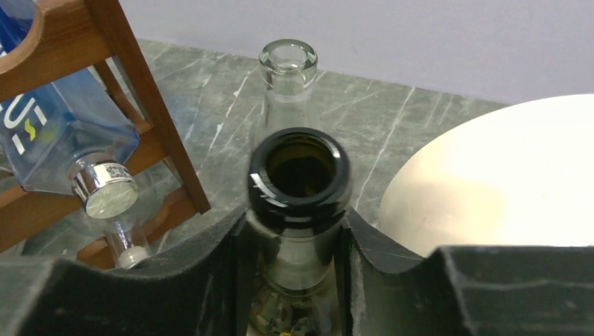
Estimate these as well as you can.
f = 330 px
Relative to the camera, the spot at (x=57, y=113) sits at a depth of 209 mm.
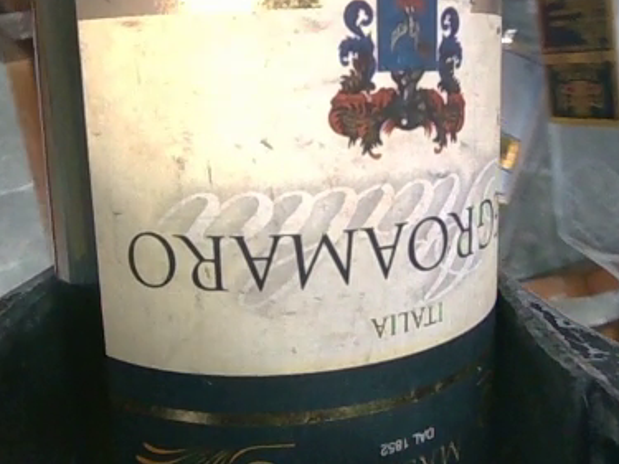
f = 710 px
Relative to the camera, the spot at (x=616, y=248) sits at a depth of 300 mm.
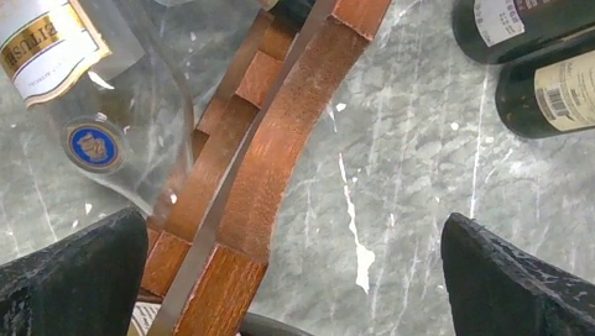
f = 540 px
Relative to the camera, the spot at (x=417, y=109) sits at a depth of 462 mm.
